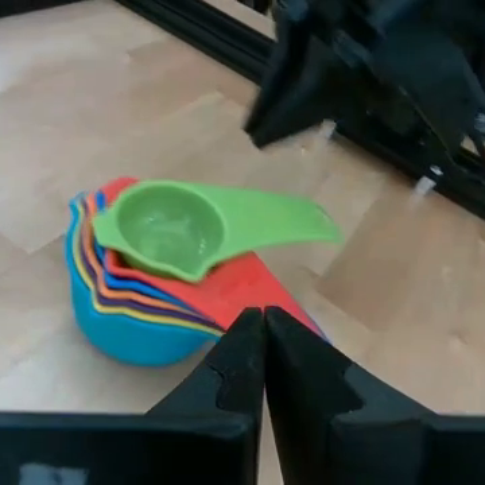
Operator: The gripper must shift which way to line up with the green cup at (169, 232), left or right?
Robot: left
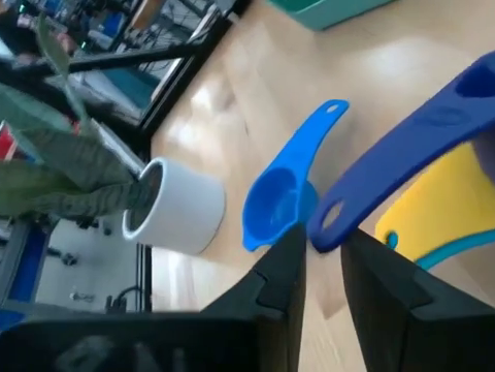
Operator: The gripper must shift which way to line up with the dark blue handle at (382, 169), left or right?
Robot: right
